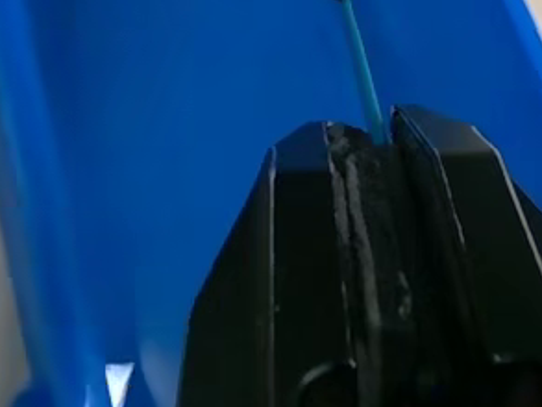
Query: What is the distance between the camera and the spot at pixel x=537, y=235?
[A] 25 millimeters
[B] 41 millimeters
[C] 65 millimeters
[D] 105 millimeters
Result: [C] 65 millimeters
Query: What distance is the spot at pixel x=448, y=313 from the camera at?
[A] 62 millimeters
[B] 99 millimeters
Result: [A] 62 millimeters
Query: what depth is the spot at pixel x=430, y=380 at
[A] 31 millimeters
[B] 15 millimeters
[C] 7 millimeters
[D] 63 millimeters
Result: [D] 63 millimeters
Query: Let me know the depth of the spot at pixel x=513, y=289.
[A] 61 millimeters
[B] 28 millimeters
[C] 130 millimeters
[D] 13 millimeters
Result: [A] 61 millimeters
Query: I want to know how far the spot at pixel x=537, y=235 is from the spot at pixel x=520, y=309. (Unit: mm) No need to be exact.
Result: 9 millimeters
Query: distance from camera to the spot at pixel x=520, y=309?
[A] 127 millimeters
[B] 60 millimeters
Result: [B] 60 millimeters
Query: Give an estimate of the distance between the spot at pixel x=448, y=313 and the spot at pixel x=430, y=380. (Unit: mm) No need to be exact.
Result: 6 millimeters
